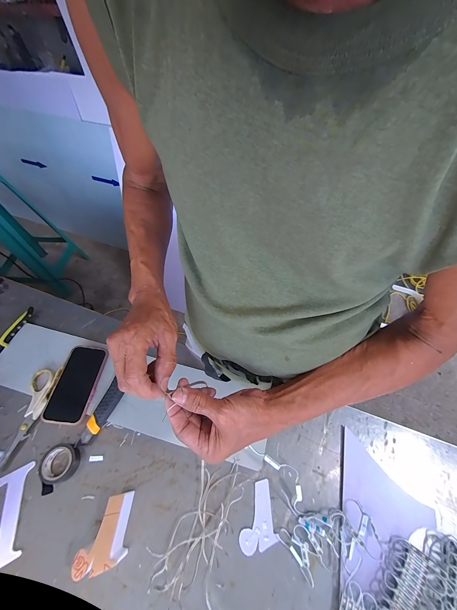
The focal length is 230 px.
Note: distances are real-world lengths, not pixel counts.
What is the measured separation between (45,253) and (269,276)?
207.1 centimetres

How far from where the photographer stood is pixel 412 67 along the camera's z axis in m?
0.111

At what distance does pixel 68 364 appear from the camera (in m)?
0.490

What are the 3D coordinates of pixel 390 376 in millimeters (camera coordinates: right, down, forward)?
(193, 85, 276)

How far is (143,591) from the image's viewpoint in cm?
33.6

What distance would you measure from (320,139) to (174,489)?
1.654 feet

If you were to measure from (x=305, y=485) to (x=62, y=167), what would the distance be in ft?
6.572

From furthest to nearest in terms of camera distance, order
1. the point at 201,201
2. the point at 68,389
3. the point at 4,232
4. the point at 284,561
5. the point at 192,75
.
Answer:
the point at 4,232
the point at 68,389
the point at 284,561
the point at 201,201
the point at 192,75

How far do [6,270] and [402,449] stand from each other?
2054mm

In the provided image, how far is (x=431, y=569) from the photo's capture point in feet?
1.075

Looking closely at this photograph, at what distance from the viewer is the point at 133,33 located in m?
0.166

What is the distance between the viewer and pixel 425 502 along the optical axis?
376 mm

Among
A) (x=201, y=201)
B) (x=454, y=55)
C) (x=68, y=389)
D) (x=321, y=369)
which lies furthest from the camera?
(x=68, y=389)

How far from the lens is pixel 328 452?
41.5 cm

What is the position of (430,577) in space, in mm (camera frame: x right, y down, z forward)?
(279, 375, 322)

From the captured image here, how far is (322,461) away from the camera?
40.8 cm

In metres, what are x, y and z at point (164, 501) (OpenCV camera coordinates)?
(-0.105, 0.325, 0.387)

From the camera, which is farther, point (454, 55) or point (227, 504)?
point (227, 504)

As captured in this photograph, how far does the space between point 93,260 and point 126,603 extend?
173.0 centimetres

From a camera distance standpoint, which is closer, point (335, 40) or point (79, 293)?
point (335, 40)

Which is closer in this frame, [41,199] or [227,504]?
[227,504]

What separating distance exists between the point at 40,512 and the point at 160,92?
23.74 inches

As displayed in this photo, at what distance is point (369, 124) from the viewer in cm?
13.0
